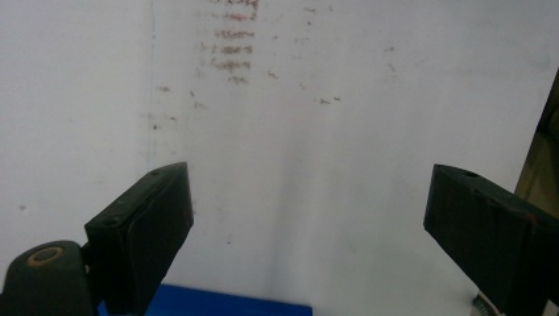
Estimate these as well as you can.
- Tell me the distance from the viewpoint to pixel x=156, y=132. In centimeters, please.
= 23.4
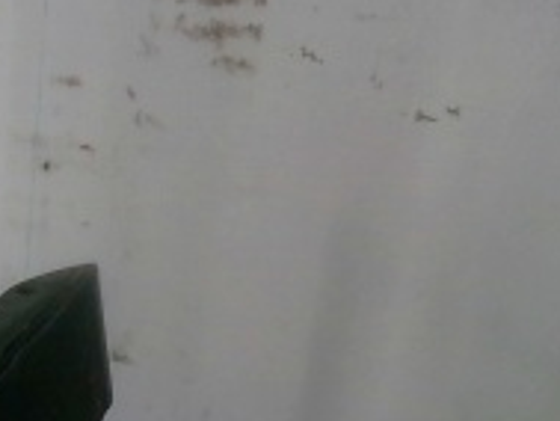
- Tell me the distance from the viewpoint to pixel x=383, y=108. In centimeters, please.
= 22.5
